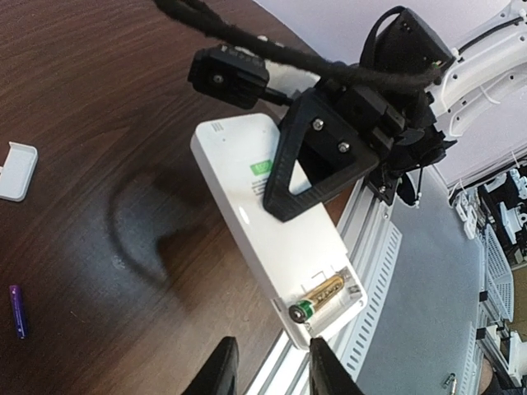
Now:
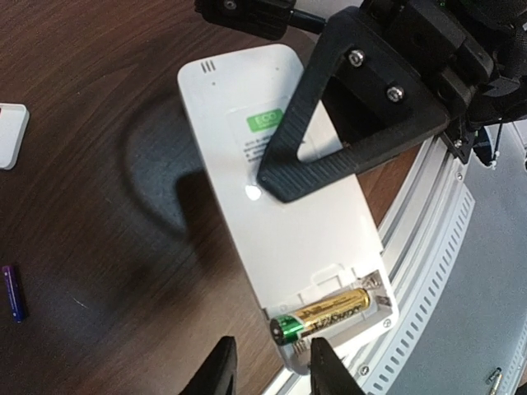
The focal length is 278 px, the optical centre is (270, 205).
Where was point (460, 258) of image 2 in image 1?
[394, 281]
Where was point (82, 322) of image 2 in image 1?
[85, 337]
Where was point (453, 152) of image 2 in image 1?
[378, 197]
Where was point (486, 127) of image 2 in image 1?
[407, 173]
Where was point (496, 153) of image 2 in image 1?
[419, 194]
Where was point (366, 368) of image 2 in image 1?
hidden
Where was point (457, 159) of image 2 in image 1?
[382, 202]
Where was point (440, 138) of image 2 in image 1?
[366, 186]
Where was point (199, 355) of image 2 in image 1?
[188, 364]
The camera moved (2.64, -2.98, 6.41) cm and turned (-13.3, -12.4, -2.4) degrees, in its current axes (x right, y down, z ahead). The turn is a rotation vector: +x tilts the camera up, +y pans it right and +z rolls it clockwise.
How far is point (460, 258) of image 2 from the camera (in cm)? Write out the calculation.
In image 1: (394, 281)
Lens distortion: too large to triangulate
Estimated depth ≈ 30.0 cm
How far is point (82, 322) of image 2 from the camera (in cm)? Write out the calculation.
In image 1: (85, 337)
Lens distortion: too large to triangulate
Estimated depth ≈ 16.2 cm
